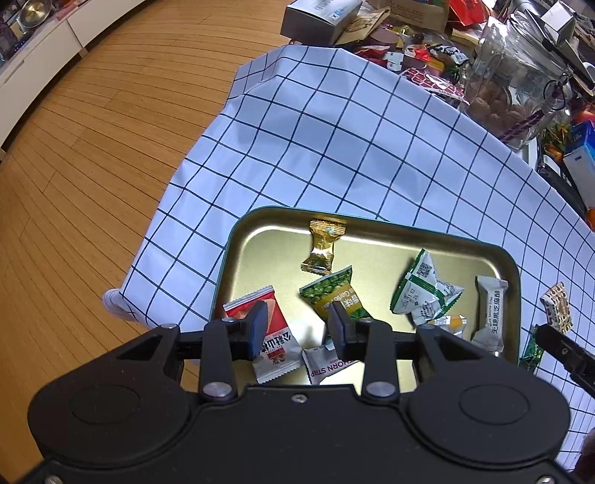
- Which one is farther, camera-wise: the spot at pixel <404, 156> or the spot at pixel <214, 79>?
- I'd go with the spot at pixel <214, 79>.
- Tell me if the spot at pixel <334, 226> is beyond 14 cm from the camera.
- Yes
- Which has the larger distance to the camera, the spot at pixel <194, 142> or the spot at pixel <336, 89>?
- That's the spot at pixel <194, 142>.
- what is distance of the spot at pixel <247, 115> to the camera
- Somewhere near 30.3 cm.
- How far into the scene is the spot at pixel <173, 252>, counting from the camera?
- It's 27.0 cm away.
